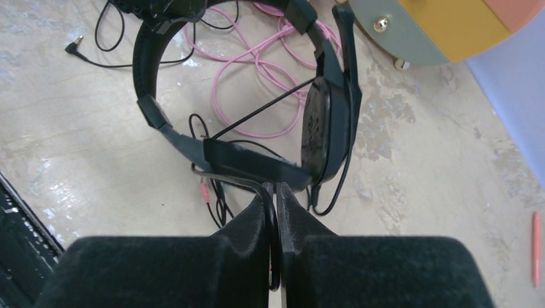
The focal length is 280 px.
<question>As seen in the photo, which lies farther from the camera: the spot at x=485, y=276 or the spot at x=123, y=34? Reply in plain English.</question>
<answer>The spot at x=485, y=276.</answer>
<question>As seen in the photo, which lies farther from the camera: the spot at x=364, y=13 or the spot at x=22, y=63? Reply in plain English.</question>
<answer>The spot at x=364, y=13.</answer>
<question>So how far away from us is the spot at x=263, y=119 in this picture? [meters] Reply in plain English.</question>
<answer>Depth: 0.41 m.</answer>
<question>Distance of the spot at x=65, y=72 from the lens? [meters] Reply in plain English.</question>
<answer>0.34 m.</answer>
